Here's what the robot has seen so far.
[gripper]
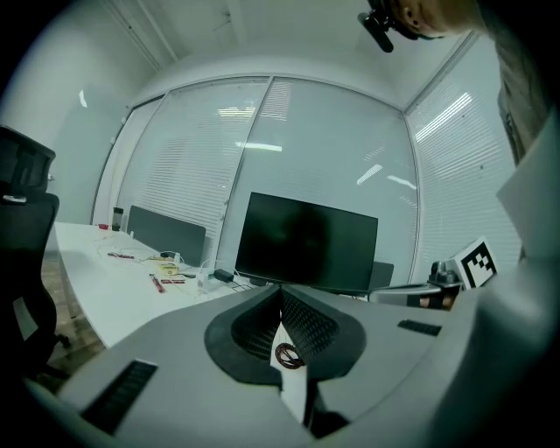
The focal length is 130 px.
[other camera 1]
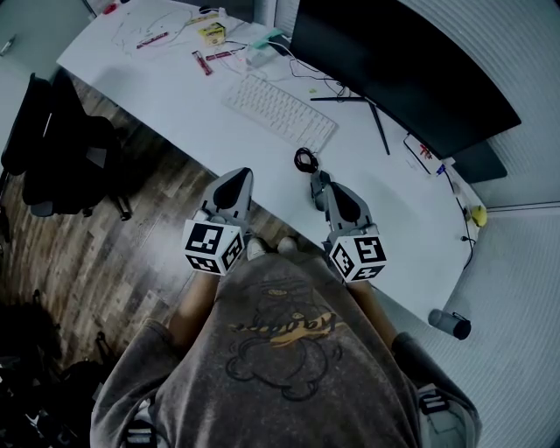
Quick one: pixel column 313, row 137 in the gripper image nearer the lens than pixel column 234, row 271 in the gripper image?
no
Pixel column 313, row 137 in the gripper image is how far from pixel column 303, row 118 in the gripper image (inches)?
7.0 inches
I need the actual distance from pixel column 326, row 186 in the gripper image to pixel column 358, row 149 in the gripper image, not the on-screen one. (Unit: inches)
14.5 inches
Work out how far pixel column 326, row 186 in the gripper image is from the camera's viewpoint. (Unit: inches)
28.2 inches
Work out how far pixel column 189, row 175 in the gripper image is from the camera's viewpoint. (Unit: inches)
29.7 inches
